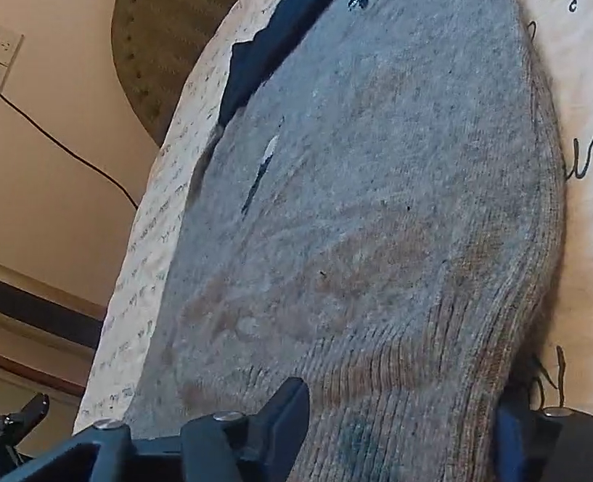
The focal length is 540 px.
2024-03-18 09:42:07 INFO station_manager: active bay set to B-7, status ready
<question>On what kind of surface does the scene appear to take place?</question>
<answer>The scene appears to take place on a bed covered with a light sheet printed with dark script.</answer>
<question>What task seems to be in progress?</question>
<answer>Apparently handling or folding a knitted garment</answer>
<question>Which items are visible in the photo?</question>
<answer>Grey knitted garment, dark blue fabric, script-print sheet, tufted headboard, wall outlet, cable, gripper parts</answer>
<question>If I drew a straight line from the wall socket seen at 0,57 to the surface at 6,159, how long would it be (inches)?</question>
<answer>10.0in</answer>
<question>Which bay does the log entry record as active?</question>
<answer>B-7</answer>
